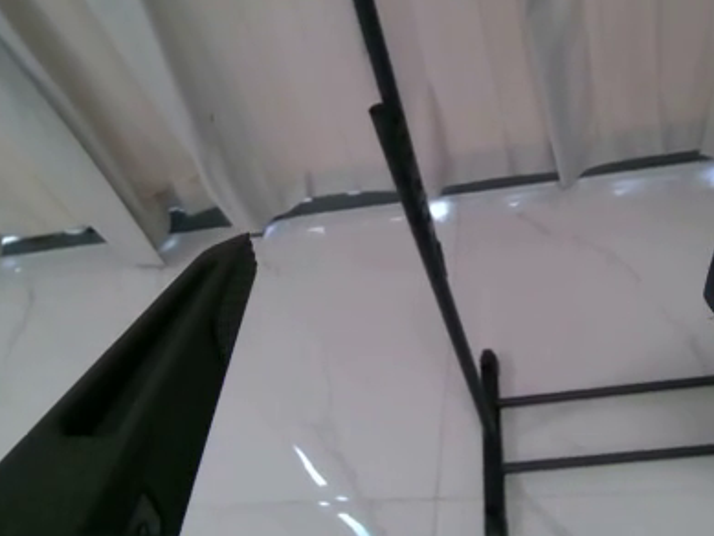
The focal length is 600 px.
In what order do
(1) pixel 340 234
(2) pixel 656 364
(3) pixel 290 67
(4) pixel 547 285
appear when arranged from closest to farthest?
(2) pixel 656 364 < (4) pixel 547 285 < (3) pixel 290 67 < (1) pixel 340 234

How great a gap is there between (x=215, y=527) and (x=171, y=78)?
1026 mm

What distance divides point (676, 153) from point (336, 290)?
98.3 cm

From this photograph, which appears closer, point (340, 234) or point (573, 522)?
point (573, 522)

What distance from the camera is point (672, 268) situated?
128.9 centimetres

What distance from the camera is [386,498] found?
1.13 m

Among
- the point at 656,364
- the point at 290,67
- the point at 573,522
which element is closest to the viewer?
the point at 573,522

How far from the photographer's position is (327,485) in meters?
1.20

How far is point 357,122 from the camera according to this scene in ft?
5.35

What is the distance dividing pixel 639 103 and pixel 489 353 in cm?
78.7

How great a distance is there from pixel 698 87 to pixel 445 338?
902mm

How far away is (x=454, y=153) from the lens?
5.501 ft

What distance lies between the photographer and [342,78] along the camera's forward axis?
1544mm

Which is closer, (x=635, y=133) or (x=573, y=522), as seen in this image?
(x=573, y=522)

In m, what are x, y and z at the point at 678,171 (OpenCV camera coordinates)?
(0.864, -0.260, 1.499)

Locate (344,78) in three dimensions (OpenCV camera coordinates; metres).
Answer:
(-0.028, -0.488, 1.543)

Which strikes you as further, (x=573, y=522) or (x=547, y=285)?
(x=547, y=285)

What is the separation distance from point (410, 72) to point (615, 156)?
603 millimetres

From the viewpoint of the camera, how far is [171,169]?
1833mm

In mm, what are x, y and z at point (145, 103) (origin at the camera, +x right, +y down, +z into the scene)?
(-553, -438, 1660)

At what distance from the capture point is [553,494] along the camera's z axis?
1025 mm

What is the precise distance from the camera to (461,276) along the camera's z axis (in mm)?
1478

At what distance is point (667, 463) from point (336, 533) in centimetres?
61.7
